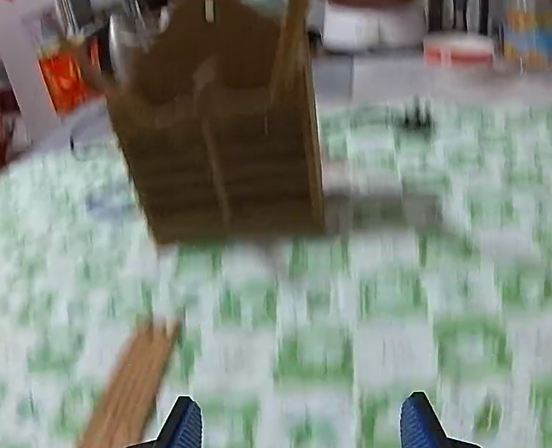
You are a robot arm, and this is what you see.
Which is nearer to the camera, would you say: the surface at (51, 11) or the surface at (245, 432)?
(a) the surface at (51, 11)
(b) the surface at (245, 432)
(b) the surface at (245, 432)
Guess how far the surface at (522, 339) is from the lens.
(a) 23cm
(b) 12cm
(a) 23cm
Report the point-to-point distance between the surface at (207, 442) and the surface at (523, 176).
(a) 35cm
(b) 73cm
(a) 35cm
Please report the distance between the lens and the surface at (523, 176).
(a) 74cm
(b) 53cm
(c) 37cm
(c) 37cm
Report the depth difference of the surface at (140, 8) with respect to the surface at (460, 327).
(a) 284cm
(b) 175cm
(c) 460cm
(b) 175cm
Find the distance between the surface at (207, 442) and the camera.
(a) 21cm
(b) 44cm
(a) 21cm
